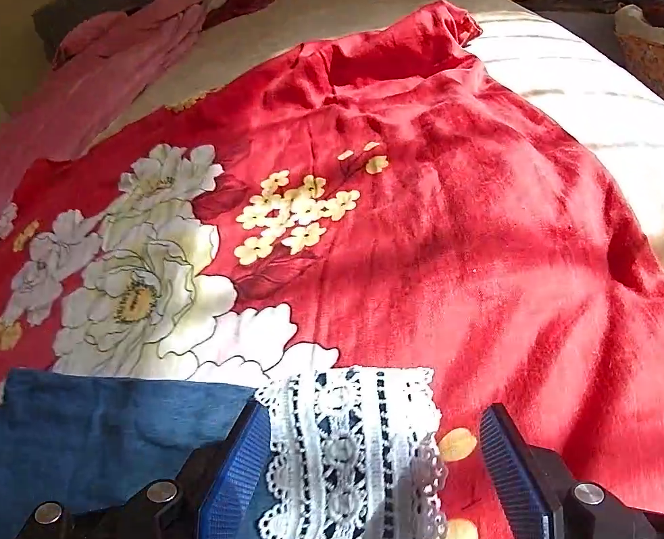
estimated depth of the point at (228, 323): 9.2 in.
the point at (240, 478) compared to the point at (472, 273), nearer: The point at (240, 478).
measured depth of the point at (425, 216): 9.0 in.
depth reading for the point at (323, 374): 5.9 in.
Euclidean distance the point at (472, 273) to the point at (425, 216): 2.0 in.
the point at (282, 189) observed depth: 12.8 in.
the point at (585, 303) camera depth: 6.8 in.
